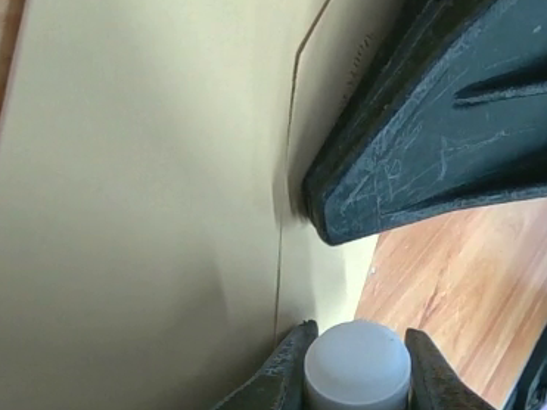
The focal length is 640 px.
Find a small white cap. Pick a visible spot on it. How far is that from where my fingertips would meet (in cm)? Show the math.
Where the fingertips would meet: at (357, 339), depth ≈ 14.9 cm
Small white cap: at (359, 367), depth ≈ 10.3 cm
Forward = object depth − fingertip depth = 10.3 − 14.9 = -4.6 cm
Right of the fingertips ≈ 0.1 cm
Down from the fingertips ≈ -0.1 cm
Straight-line distance = √(forward² + right² + down²) = √((-4.6)² + 0.1² + (-0.1)²) = 4.6 cm
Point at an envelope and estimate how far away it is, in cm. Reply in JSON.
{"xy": [211, 8], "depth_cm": 9.4}
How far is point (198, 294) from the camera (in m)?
0.11
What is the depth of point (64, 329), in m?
0.09
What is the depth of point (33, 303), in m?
0.08
